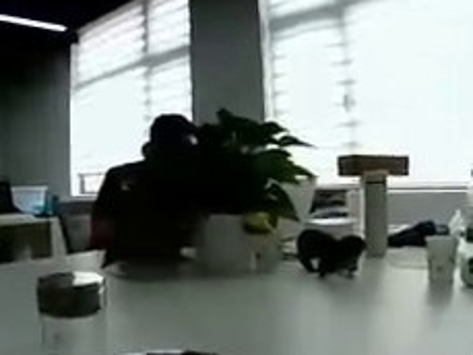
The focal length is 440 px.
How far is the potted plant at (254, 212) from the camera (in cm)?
96.3
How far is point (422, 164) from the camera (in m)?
2.11
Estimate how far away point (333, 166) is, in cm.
249.4
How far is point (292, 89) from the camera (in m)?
2.65
